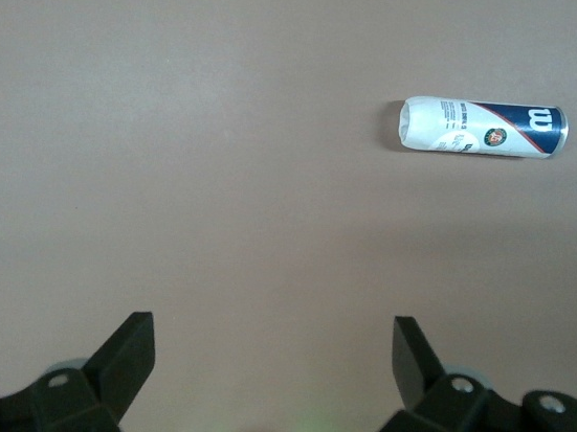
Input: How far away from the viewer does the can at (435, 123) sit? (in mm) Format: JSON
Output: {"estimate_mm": 545}
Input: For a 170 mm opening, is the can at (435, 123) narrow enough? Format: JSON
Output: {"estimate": true}
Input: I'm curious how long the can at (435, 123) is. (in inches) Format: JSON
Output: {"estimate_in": 8.8}
